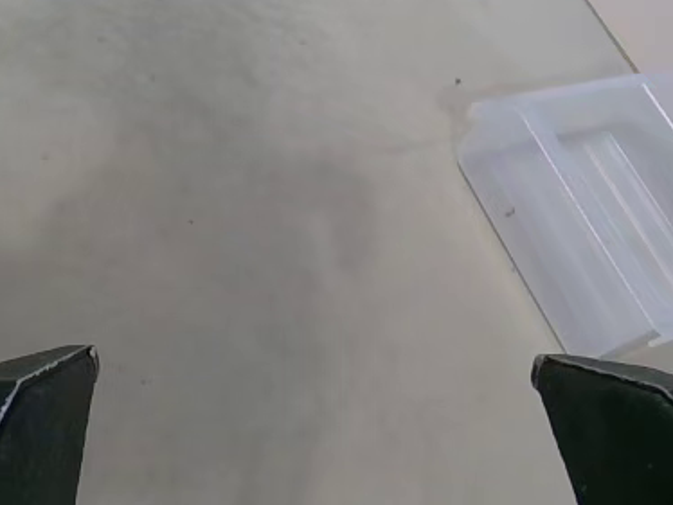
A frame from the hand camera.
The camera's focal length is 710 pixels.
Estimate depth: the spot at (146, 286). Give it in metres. 0.215m
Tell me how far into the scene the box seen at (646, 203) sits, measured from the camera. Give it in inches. 12.5in
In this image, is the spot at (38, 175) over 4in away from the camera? yes
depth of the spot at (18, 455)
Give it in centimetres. 6.9cm
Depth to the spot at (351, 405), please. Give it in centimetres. 22.1cm
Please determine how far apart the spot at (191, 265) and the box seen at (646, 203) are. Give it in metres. 0.201m
